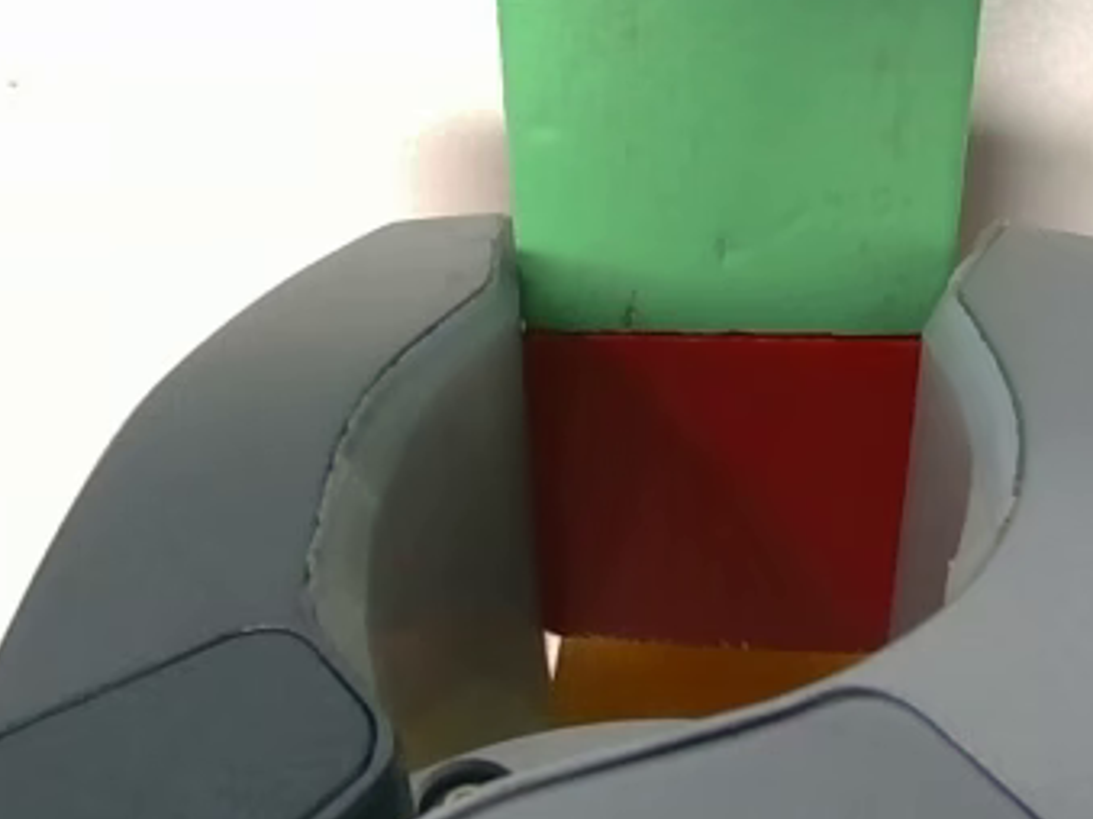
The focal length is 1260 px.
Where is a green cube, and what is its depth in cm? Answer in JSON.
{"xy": [743, 66], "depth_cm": 10.1}
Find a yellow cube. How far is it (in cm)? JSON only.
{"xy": [691, 675], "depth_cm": 13.0}
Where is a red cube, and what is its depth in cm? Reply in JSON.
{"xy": [717, 491], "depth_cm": 11.9}
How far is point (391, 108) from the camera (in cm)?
17.4
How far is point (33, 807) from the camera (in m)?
0.07
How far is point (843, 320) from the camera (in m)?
0.11
